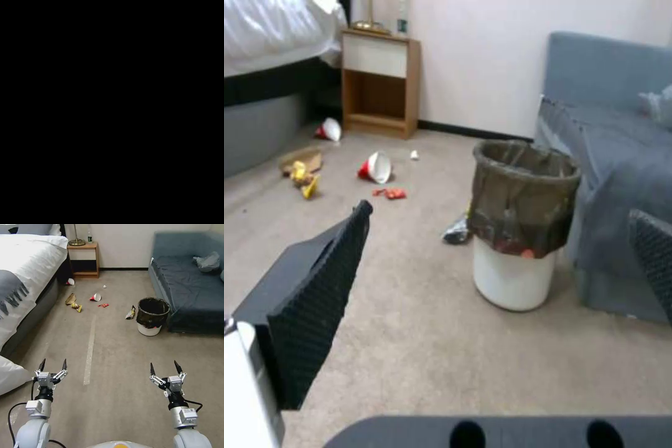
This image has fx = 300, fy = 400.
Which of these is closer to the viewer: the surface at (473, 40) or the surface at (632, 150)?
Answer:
The surface at (632, 150).
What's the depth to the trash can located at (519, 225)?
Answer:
59.8 cm.
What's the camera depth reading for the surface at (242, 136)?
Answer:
117.7 cm.
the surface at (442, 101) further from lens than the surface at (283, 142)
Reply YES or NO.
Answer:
YES.
